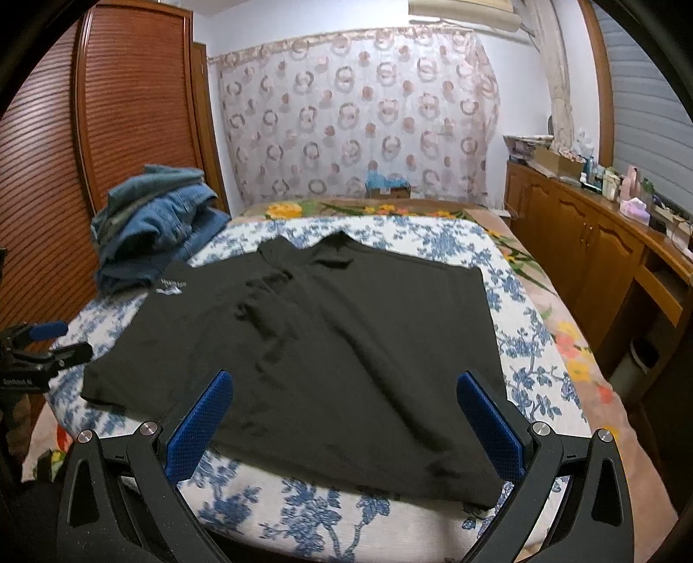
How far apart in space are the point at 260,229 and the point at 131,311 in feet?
0.60

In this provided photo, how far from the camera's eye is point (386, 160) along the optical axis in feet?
6.14

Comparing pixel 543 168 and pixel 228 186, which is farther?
pixel 228 186

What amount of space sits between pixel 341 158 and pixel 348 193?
296 millimetres

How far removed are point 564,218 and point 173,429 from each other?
5.470 ft

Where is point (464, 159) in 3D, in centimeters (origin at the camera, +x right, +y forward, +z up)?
(91.5, 171.6, 105.0)

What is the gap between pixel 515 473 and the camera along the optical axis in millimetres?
56

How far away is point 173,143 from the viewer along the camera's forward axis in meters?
0.95

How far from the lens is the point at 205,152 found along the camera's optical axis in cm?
119.3

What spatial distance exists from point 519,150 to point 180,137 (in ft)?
7.24

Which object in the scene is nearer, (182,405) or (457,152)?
(182,405)

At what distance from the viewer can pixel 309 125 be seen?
1.79 meters

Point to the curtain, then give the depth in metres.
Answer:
(360, 117), 1.711 metres

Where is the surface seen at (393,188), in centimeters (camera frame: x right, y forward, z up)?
(35.6, 180.8, 77.8)

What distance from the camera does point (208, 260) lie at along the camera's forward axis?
25.2cm

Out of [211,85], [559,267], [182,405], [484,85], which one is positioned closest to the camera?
[182,405]

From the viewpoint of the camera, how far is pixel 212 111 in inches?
65.43

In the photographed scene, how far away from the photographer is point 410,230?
0.28 metres
